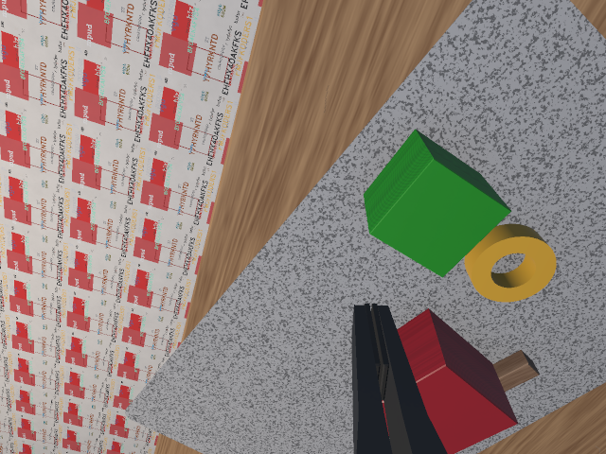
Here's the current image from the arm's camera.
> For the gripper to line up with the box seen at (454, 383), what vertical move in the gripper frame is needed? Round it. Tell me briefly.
Approximately 16 centimetres down.
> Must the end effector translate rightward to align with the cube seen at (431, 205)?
Yes.
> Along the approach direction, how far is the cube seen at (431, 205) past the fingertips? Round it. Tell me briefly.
Approximately 12 centimetres.
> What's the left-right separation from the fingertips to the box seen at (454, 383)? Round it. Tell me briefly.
9 centimetres to the right.
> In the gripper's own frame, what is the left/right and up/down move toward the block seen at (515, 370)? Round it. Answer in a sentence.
I'd say 16 centimetres to the right and 19 centimetres down.
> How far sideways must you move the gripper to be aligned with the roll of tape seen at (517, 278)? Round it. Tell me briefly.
Close to 14 centimetres to the right.
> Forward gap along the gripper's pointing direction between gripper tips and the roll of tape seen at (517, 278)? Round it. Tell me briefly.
17 centimetres or so.
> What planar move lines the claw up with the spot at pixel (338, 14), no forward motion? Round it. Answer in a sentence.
1 centimetre to the left and 8 centimetres up should do it.
